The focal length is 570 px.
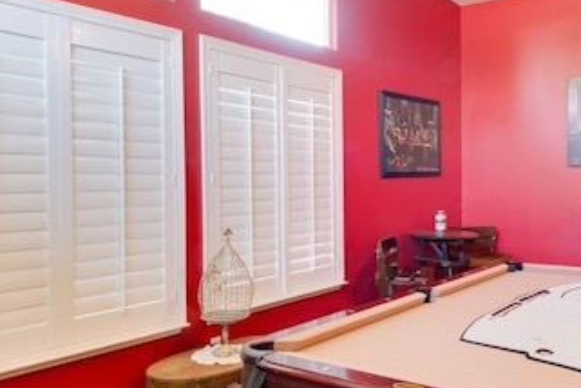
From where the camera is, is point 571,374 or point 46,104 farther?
point 46,104

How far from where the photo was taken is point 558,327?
68.0 inches

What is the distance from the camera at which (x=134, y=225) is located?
9.62 ft

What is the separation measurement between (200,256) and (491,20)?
3.78 m

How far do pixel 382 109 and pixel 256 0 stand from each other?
129 cm

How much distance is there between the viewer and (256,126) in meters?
3.48

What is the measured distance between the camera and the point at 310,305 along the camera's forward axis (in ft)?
12.5

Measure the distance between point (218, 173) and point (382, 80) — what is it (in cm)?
183

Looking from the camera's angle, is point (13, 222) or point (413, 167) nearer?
point (13, 222)

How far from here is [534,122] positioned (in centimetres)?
501

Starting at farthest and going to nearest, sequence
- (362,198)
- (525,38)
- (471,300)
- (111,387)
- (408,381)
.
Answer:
1. (525,38)
2. (362,198)
3. (111,387)
4. (471,300)
5. (408,381)

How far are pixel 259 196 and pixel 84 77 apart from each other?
1118 millimetres

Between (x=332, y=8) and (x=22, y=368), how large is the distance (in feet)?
9.59

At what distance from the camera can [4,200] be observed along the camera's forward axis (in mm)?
2551

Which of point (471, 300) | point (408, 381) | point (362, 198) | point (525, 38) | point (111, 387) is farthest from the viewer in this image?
point (525, 38)

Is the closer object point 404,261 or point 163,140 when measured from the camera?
point 163,140

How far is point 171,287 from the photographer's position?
3048mm

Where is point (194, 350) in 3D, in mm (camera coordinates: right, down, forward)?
(-482, 825, 3049)

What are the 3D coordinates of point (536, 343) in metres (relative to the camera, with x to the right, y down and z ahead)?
(0.74, 0.45, 1.56)

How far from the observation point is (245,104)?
343cm

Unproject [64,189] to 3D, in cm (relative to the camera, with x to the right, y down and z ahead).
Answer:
(-95, -1, 271)

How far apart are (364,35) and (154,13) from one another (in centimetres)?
180

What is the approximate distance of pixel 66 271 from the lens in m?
2.70
